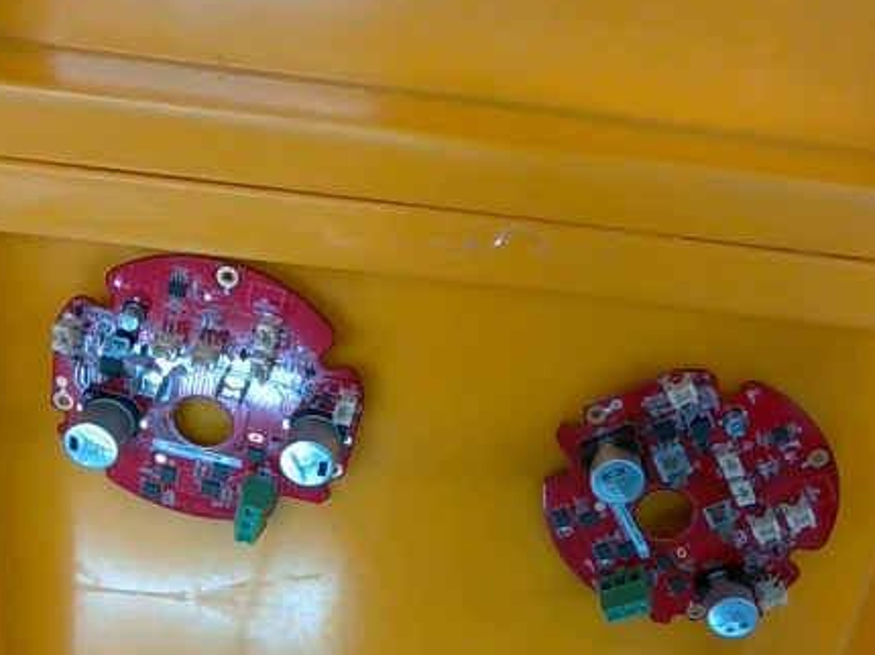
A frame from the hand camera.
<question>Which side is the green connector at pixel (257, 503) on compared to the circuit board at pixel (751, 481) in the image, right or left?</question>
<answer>Left</answer>
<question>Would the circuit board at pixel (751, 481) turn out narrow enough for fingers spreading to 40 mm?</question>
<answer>No</answer>
